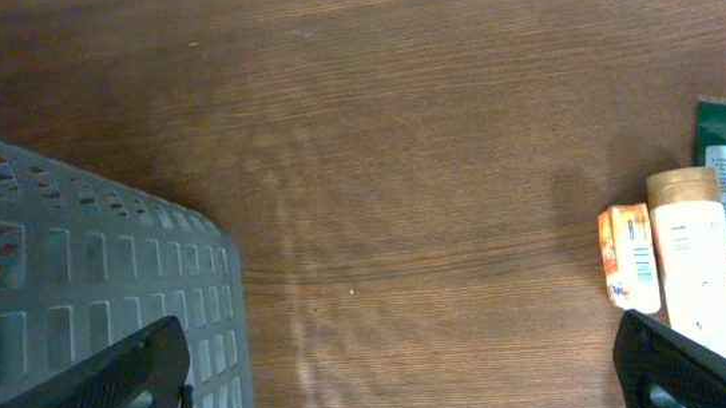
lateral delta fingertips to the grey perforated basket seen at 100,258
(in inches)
Left by 6.1 in
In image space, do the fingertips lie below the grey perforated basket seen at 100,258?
Yes
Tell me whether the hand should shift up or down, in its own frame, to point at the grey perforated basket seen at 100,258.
Down
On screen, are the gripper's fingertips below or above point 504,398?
Above
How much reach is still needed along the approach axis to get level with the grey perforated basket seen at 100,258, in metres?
Around 0.110 m
